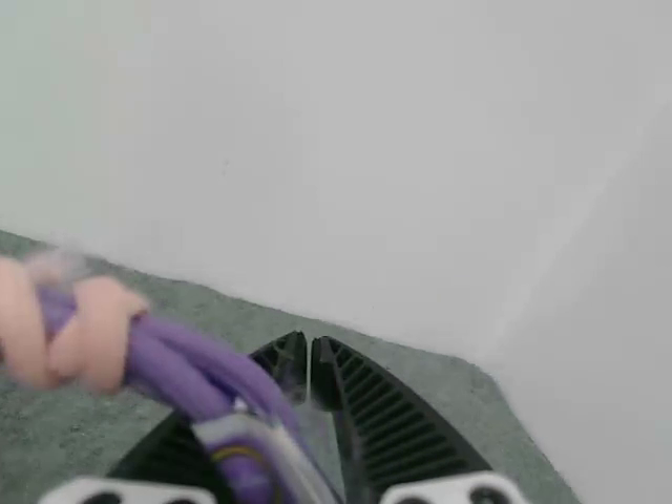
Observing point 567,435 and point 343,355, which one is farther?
point 567,435

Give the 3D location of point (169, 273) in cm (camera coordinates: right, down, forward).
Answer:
(-18.7, 2.2, 50.3)

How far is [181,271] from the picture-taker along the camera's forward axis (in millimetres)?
507

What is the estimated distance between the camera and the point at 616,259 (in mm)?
581

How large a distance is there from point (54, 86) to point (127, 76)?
5.9 cm

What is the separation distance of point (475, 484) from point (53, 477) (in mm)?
267

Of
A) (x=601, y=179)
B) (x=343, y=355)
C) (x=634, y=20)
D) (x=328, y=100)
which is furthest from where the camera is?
(x=601, y=179)

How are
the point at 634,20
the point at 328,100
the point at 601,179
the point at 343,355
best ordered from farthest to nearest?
the point at 601,179, the point at 634,20, the point at 328,100, the point at 343,355

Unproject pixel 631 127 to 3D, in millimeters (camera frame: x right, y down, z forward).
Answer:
(365, -160, 607)

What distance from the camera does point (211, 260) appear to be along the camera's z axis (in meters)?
0.51

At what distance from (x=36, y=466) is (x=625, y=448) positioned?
0.55 metres

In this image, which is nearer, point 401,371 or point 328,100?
point 328,100

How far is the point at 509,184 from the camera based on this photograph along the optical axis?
58.9cm

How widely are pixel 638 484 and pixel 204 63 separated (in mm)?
600

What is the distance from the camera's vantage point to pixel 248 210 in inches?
19.58

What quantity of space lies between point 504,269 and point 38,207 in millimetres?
551

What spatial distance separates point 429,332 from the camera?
667 millimetres

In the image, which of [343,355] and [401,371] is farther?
[401,371]

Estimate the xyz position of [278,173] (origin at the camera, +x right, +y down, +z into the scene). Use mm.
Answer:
(-70, -82, 490)

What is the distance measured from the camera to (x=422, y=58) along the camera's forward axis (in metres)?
0.48

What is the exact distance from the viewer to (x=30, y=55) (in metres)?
0.38

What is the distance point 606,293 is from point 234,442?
1.970 feet

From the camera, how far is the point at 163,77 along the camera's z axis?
1.368ft
